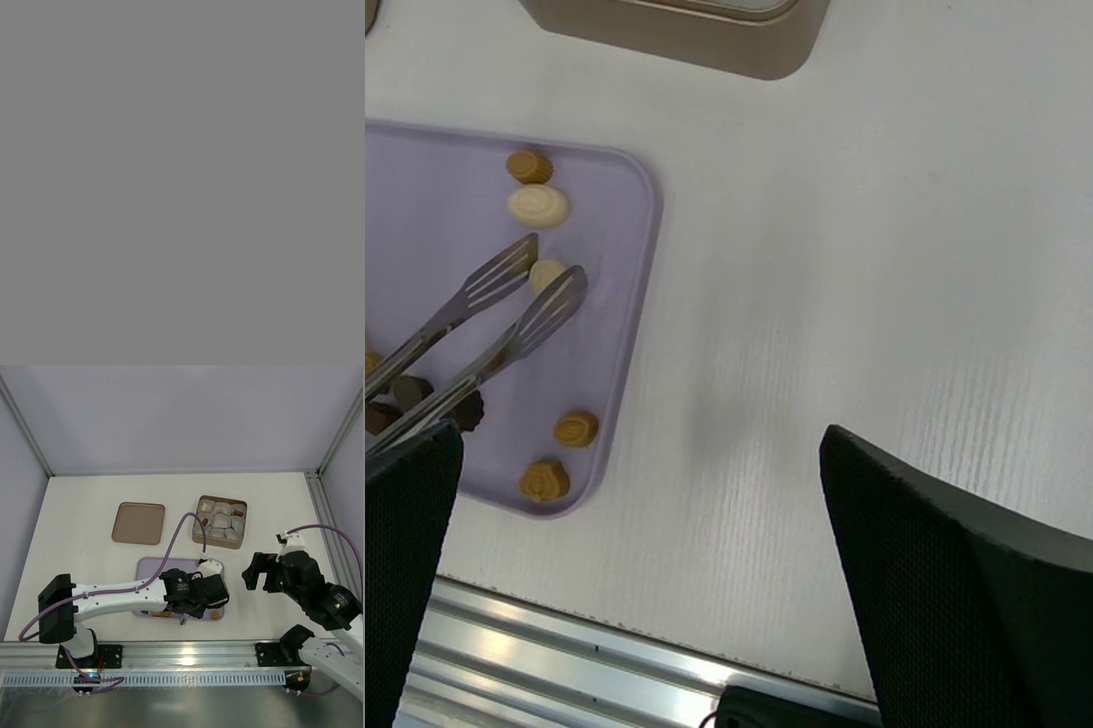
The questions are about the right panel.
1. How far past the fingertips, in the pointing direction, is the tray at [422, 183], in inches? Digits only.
10.1
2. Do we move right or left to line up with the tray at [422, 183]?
left
